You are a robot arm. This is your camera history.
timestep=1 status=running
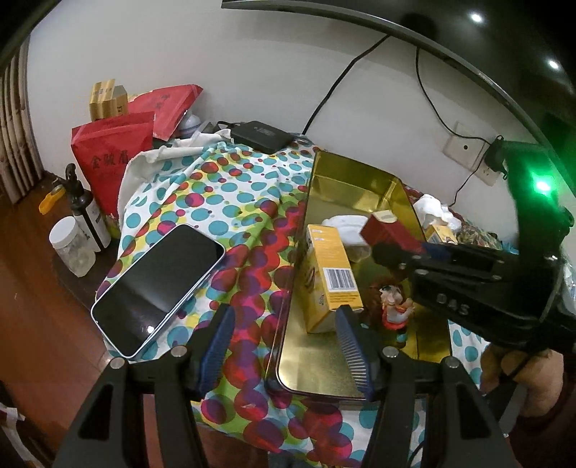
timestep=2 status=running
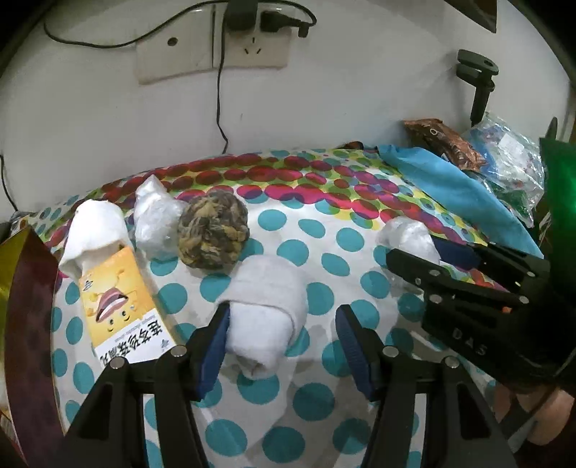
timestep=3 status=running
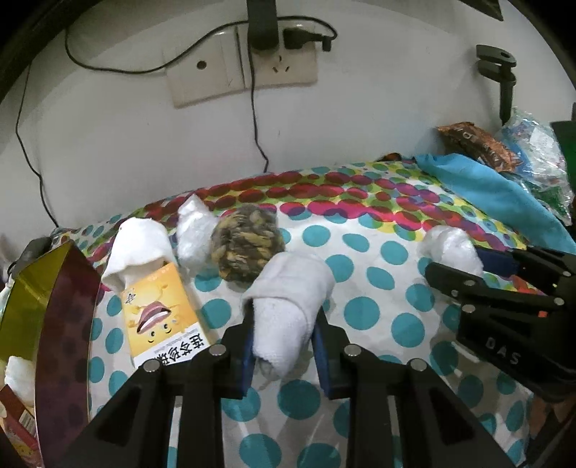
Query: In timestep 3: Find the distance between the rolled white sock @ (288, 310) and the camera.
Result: The rolled white sock @ (288, 310) sits 3.8 in from the camera.
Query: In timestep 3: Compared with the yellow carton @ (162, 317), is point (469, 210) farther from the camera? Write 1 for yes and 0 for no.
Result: 1
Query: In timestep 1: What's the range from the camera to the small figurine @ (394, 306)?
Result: The z-distance from the camera to the small figurine @ (394, 306) is 6.7 in.
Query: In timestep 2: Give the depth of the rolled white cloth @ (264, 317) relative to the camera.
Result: Relative to the camera, the rolled white cloth @ (264, 317) sits at a depth of 4.2 in.
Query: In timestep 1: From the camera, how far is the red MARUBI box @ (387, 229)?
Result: The z-distance from the camera to the red MARUBI box @ (387, 229) is 6.5 in.
